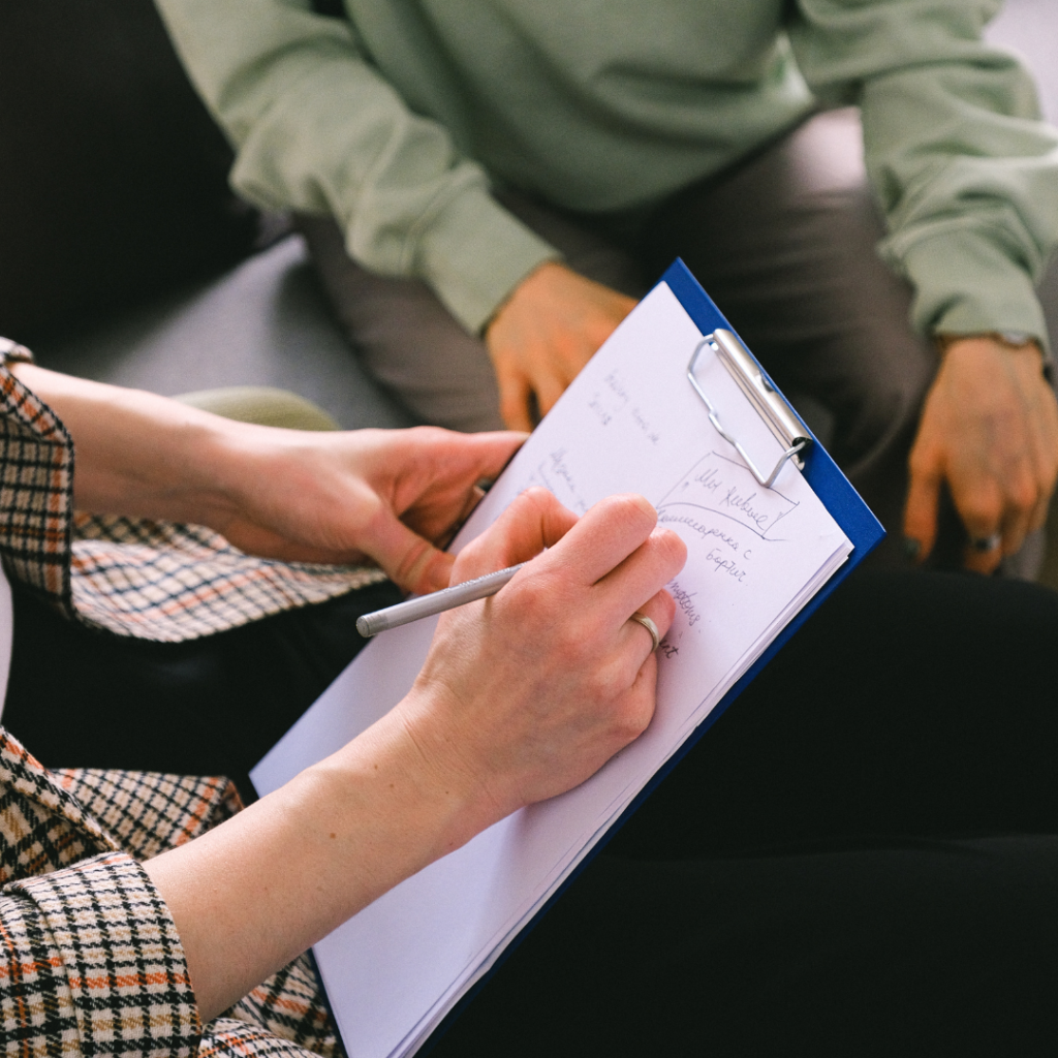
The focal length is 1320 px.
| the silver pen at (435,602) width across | 1.0 cm. |
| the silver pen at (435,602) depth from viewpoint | 61.3 cm. |
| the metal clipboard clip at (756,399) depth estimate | 62.2 cm. |
